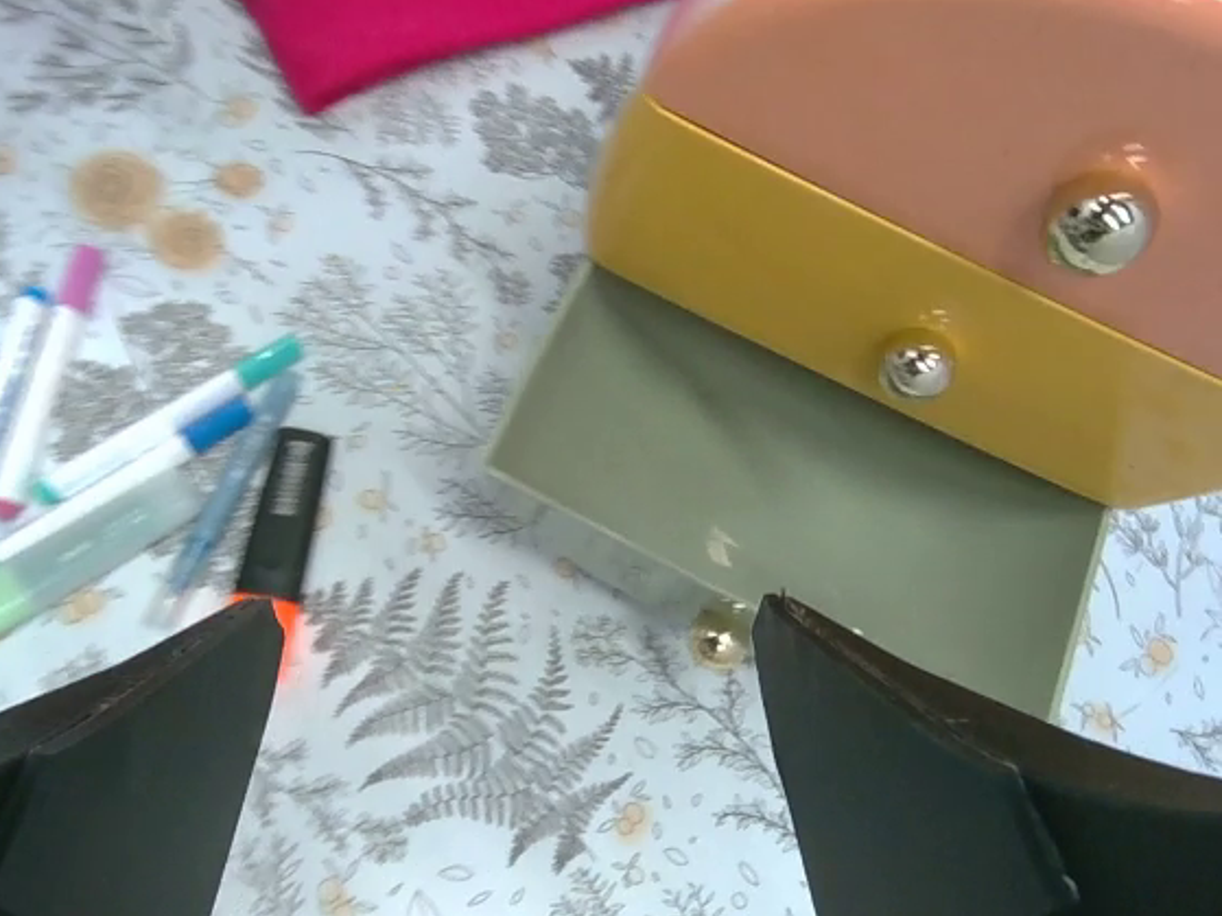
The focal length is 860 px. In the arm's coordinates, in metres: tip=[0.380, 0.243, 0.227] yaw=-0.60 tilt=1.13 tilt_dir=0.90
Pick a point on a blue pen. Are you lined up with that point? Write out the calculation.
Blue pen: pixel (252, 447)
Where the gripper would land if lowered straight down: (454, 681)
Offset right in the picture ≈ -0.088 m
Offset up in the picture ≈ 0.096 m
Picture right, in the arm's axes = (cos(yaw), sin(yaw)) = (cos(-0.60), sin(-0.60)) = (0.825, -0.565)
Picture up, in the arm's axes = (-sin(yaw), cos(yaw)) = (0.565, 0.825)
Move = offset right * picture right + offset up * picture up = -0.088 * (0.825, -0.565) + 0.096 * (0.565, 0.825) = (-0.018, 0.129) m
New position = tip + move = (0.380, 0.243) + (-0.018, 0.129) = (0.362, 0.372) m
Length of the move = sqrt((-0.018)^2 + 0.129^2) = 0.130 m
Lined up (within 0.02 m)? 0.130 >= 0.02, so no
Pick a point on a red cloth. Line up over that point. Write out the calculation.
Red cloth: pixel (344, 31)
Where the gripper would land if lowered straight down: (454, 681)
Offset right in the picture ≈ -0.058 m
Offset up in the picture ≈ 0.298 m
Picture right, in the arm's axes = (cos(yaw), sin(yaw)) = (cos(-0.60), sin(-0.60)) = (0.825, -0.565)
Picture up, in the arm's axes = (-sin(yaw), cos(yaw)) = (0.565, 0.825)
Move = offset right * picture right + offset up * picture up = -0.058 * (0.825, -0.565) + 0.298 * (0.565, 0.825) = (0.121, 0.279) m
New position = tip + move = (0.380, 0.243) + (0.121, 0.279) = (0.501, 0.522) m
Length of the move = sqrt(0.121^2 + 0.279^2) = 0.304 m
Lined up already (within 0.02 m)? 0.304 >= 0.02, so no
